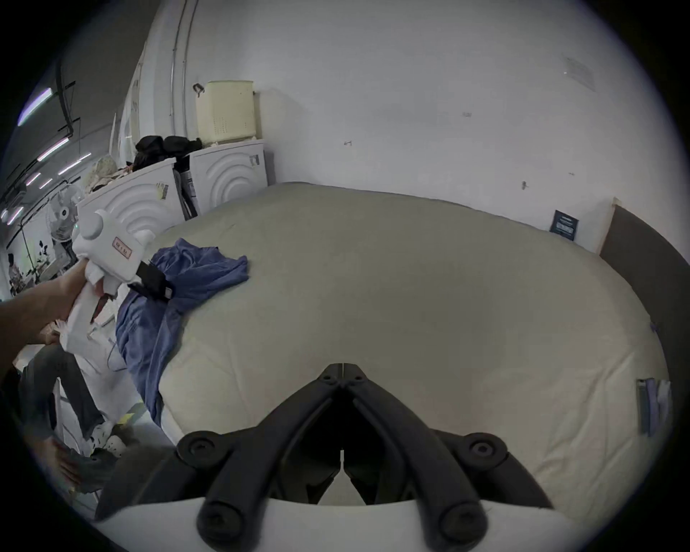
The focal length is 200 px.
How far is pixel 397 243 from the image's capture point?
0.47m

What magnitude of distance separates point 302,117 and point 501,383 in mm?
1497

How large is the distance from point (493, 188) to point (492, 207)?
96 mm

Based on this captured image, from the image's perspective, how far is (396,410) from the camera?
0.220 feet

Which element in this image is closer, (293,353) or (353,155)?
(293,353)

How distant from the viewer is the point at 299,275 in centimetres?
37.4

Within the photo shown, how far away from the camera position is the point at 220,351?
0.24m

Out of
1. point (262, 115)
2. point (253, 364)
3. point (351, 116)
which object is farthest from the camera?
point (262, 115)

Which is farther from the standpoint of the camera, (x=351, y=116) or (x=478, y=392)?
(x=351, y=116)

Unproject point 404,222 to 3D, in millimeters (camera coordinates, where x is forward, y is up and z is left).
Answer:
(599, 166, -184)

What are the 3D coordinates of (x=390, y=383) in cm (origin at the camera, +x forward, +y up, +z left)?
(20.5, -12.0, -5.1)

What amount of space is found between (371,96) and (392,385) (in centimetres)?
122.2

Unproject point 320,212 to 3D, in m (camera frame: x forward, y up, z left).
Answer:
(0.679, 0.220, 0.084)

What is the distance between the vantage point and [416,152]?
2.835 ft

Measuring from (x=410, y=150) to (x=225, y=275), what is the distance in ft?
3.27

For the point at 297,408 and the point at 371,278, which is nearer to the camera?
the point at 297,408

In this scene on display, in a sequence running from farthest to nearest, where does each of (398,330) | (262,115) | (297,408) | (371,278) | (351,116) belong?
1. (262,115)
2. (351,116)
3. (371,278)
4. (398,330)
5. (297,408)

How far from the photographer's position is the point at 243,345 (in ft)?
0.81

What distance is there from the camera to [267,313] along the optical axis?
0.971 ft

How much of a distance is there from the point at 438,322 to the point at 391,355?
0.10 metres

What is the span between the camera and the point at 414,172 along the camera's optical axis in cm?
92.4

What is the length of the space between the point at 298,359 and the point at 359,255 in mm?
259

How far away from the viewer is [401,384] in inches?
8.02
